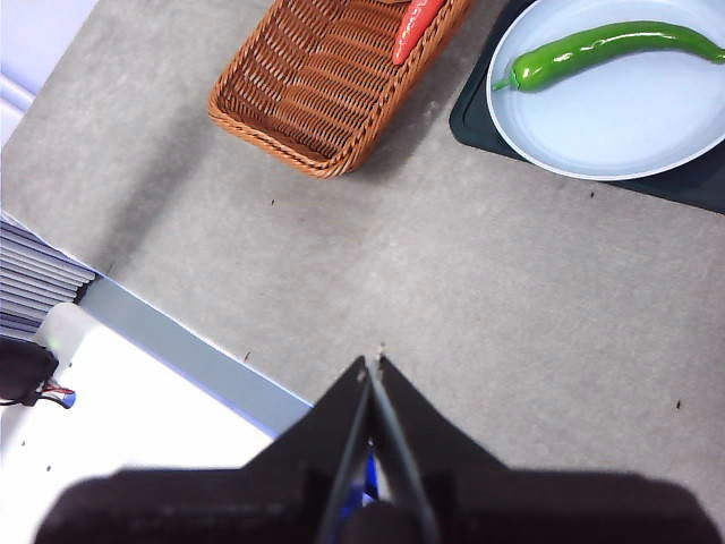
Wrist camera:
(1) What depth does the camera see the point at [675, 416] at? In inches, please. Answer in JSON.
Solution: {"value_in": 13.3}
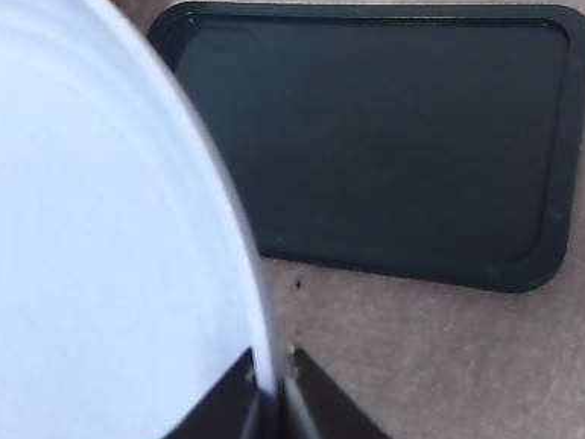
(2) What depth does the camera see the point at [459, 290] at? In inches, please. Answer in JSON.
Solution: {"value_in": 13.2}
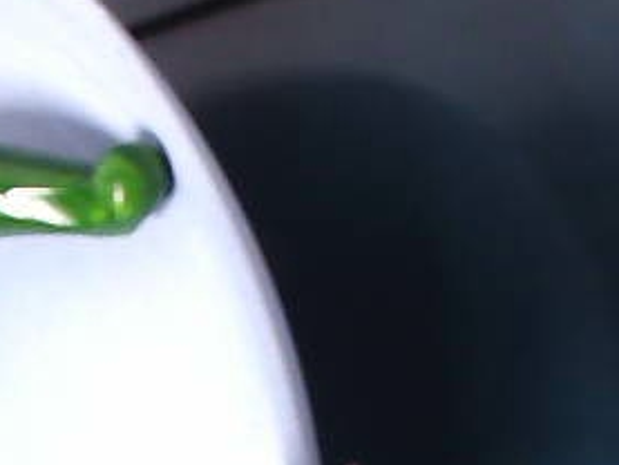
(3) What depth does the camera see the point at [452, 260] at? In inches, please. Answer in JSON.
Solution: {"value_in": 7.1}
